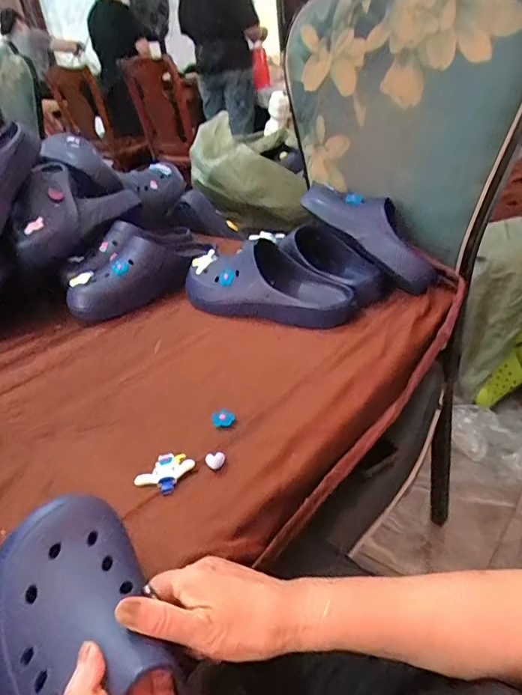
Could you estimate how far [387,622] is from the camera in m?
0.322

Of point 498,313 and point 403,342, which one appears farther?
point 498,313

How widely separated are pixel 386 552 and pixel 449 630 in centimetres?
80.0

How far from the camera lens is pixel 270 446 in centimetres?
51.8

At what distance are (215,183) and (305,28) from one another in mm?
583

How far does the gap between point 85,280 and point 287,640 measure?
652 mm

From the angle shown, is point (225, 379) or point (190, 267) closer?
point (225, 379)

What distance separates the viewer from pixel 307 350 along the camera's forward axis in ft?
2.151

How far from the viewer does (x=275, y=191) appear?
129.9cm

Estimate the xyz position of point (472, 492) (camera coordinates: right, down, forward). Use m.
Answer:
(0.506, 0.348, 1.188)

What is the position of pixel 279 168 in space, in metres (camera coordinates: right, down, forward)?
(0.046, -0.452, 1.252)

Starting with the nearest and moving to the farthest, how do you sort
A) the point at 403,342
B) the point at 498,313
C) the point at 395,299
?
the point at 403,342, the point at 395,299, the point at 498,313

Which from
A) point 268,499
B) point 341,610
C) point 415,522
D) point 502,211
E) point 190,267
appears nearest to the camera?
point 341,610

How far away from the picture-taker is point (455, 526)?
109.2 cm

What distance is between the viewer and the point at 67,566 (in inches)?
13.18

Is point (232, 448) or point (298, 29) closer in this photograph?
point (232, 448)

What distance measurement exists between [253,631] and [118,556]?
0.108 metres

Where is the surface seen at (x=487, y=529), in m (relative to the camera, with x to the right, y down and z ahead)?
(0.495, 0.398, 1.083)

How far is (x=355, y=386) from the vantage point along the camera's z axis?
0.595 metres

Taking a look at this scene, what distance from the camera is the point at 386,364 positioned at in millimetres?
624

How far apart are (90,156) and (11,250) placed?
0.935ft

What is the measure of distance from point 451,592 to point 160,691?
0.200 metres

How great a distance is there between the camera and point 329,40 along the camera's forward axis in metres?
0.794
